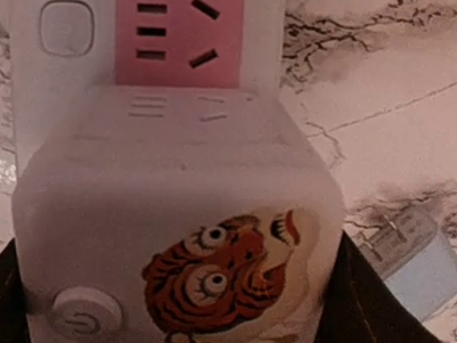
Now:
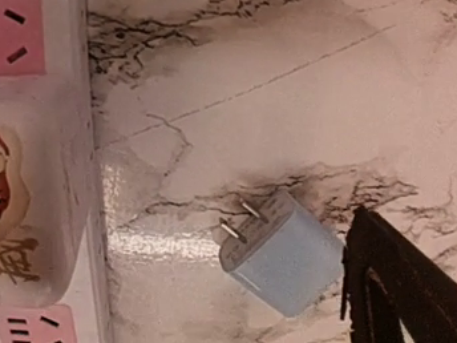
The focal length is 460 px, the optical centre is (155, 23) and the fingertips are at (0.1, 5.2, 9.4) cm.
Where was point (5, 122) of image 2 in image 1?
[303, 204]
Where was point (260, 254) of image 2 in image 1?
[400, 274]
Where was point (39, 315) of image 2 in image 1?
out of view
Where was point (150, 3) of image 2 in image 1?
[330, 0]
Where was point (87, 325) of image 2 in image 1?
out of view
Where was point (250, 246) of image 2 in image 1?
[388, 264]
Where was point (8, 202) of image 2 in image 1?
[277, 299]
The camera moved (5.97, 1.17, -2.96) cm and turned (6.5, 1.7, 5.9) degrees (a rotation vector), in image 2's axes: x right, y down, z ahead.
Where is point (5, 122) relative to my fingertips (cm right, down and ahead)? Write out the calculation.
Match in image 1: (303, 204)
Lens distortion: large, but it mostly cancels out here
With the camera's turn undone = (303, 204) rotated by (-6.5, -1.7, -5.9) degrees = (316, 248)
Parallax in x = 316 - 5 = 311 px
Pixels from centre = 316 - 155 = 161 px
Depth = (focal length * move right - pixels from centre * move ahead) / parallax = (460 * 5.97 - 161 * (-2.96)) / 311 = (2746.2 - (-476.56)) / 311 = 3222.76 / 311 = 10.4 cm
Right of the camera: about -3.6 cm
Down from the camera: about 2.4 cm
From the fingertips = (right, down, depth) - fingertips = (-3.6, 2.4, 10.4) - (0.1, 5.2, 9.4) = (-3.7, -2.8, 1.0) cm
Would the fingertips close on that exact spot? no
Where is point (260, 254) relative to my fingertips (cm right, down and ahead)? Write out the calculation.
Match in image 1: (400, 274)
Lens distortion: too large to triangulate
Depth by eye: about 16.5 cm
Right of the camera: about 4.2 cm
Down from the camera: about 9.3 cm
From the fingertips = (right, down, depth) - fingertips = (4.2, 9.3, 16.5) - (0.1, 5.2, 9.4) = (4.1, 4.1, 7.1) cm
Would the fingertips close on that exact spot? no
